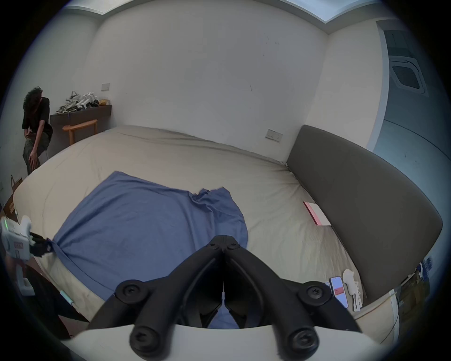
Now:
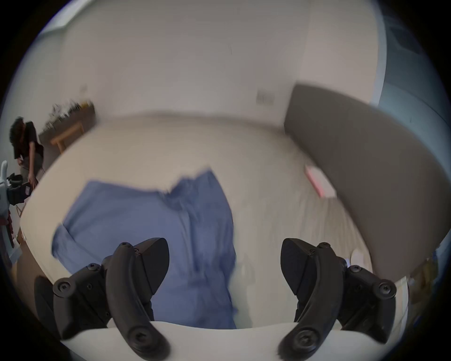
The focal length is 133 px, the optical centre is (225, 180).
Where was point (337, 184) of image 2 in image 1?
[332, 217]
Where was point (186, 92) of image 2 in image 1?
[203, 118]
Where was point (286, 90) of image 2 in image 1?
[292, 129]
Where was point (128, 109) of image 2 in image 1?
[144, 121]
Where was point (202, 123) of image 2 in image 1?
[216, 150]
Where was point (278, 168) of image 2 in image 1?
[283, 200]
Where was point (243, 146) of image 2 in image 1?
[253, 177]
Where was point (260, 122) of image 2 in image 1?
[265, 157]
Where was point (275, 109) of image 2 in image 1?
[281, 146]
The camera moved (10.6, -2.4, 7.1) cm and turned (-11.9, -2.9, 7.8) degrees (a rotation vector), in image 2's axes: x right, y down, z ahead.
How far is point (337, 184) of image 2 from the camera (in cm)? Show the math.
Same point in image 1: (332, 217)
Lens distortion: too large to triangulate
Estimated depth ≈ 56.4 cm
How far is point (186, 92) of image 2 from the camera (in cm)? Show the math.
Same point in image 1: (203, 118)
Lens distortion: too large to triangulate
Estimated depth ≈ 104.1 cm
